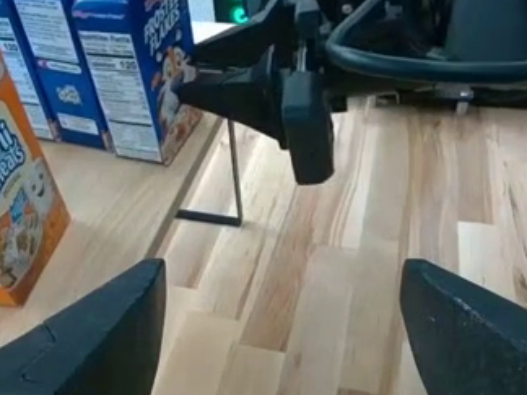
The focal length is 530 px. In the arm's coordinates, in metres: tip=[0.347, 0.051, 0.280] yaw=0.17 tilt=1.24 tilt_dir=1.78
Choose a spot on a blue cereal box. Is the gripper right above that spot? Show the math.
Blue cereal box: at (132, 23)
Spot straight below the gripper: below the picture
Offset right in the picture ≈ -0.076 m
Offset up in the picture ≈ 0.218 m
Picture right, in the arm's axes = (cos(yaw), sin(yaw)) = (cos(0.17), sin(0.17)) = (0.986, 0.169)
Picture up, in the arm's axes = (-sin(yaw), cos(yaw)) = (-0.169, 0.986)
Move = offset right × picture right + offset up × picture up = -0.076 × (0.986, 0.169) + 0.218 × (-0.169, 0.986) = (-0.112, 0.202) m
Target = tip + move = (0.347, 0.051) + (-0.112, 0.202) = (0.235, 0.253) m
Distance to move = √((-0.112)² + 0.202²) = 0.231 m
Lined up (within 0.02 m)? 0.231 ≥ 0.02, so no
